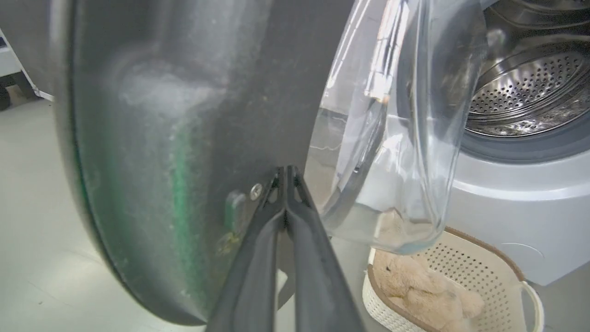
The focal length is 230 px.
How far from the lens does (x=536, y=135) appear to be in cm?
39.8

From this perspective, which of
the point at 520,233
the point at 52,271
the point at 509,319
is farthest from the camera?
the point at 52,271

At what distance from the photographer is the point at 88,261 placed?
573 millimetres

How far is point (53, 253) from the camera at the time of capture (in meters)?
0.574

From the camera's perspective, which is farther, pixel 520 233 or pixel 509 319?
pixel 520 233

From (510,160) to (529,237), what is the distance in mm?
203

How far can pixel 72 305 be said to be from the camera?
504 millimetres

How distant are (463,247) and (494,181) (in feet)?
0.532

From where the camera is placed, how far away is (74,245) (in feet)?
1.931

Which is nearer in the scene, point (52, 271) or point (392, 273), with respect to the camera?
point (392, 273)

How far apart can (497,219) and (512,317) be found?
0.193 metres

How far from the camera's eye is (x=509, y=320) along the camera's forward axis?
40.1 centimetres

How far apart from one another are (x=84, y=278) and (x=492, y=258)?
0.980 m

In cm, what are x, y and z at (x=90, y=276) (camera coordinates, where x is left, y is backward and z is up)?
(52.5, -55.8, -30.2)

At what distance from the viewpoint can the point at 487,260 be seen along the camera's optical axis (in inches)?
18.72

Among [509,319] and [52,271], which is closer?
[509,319]

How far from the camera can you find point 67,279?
54.6cm

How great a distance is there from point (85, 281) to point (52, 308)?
0.080 meters

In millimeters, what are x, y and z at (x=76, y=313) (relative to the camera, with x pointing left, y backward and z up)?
(507, -492, -357)

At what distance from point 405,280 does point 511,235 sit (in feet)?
0.913

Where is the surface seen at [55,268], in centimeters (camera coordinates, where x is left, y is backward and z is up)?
(62.8, -55.7, -28.4)

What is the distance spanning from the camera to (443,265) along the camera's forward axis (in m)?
0.544

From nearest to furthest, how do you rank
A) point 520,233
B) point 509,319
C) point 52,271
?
1. point 509,319
2. point 520,233
3. point 52,271
